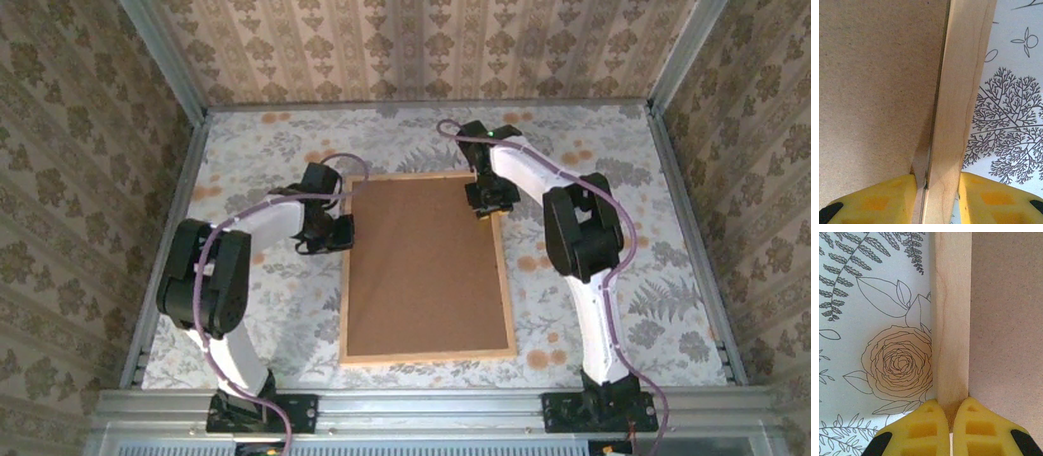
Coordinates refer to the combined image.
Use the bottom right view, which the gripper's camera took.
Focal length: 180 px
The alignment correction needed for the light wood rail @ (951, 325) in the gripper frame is 0.0 inches right and 1.7 inches up.
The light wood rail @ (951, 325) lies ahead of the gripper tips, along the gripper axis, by 0.4 inches.
